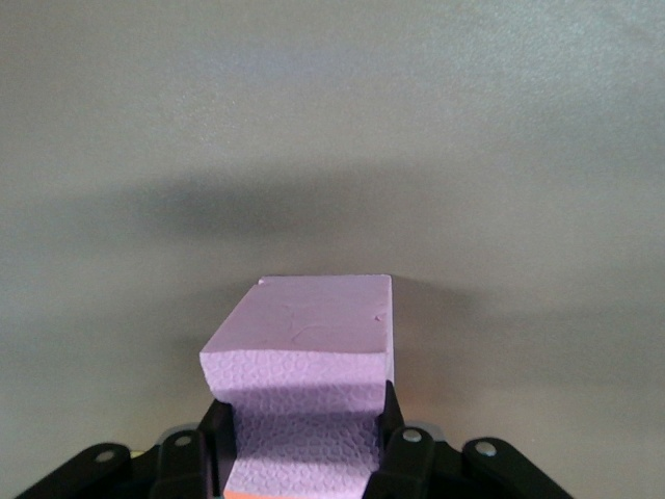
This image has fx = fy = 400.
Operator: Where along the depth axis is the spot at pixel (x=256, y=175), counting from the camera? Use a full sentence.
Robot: Judging by eye, the spot at pixel (x=256, y=175) is 17.3 centimeters from the camera.
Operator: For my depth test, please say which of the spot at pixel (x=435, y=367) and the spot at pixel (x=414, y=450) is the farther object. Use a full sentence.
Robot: Between the spot at pixel (x=435, y=367) and the spot at pixel (x=414, y=450), the one lying at greater depth is the spot at pixel (x=435, y=367).
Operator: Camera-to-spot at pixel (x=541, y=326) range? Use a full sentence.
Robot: Judging by eye, the spot at pixel (x=541, y=326) is 17.0 centimeters from the camera.
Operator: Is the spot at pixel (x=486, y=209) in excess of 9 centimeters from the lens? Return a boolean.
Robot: true
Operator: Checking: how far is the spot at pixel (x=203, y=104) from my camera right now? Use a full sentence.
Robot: The depth at the spot at pixel (x=203, y=104) is 16.8 centimeters.
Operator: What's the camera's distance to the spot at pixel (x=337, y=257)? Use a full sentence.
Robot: The distance from the camera to the spot at pixel (x=337, y=257) is 17.7 centimeters.
